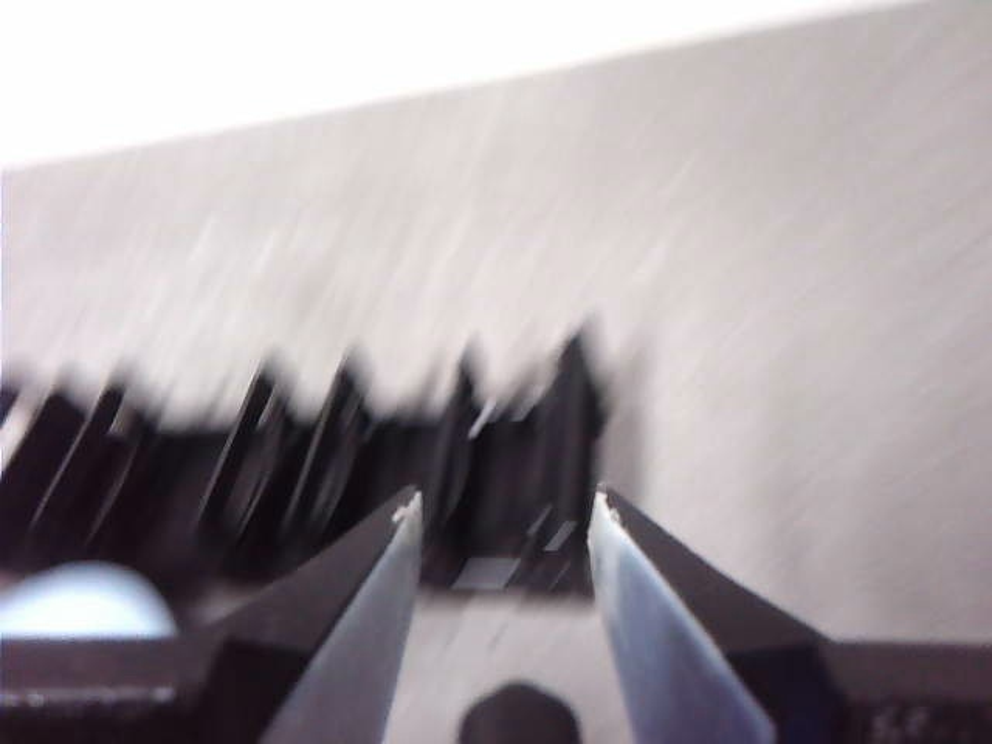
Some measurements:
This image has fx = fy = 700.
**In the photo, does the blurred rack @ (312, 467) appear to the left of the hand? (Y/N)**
Y

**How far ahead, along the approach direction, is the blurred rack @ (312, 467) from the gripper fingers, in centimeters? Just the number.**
21.0

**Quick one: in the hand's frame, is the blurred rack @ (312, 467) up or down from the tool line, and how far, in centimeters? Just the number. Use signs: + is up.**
-10.3

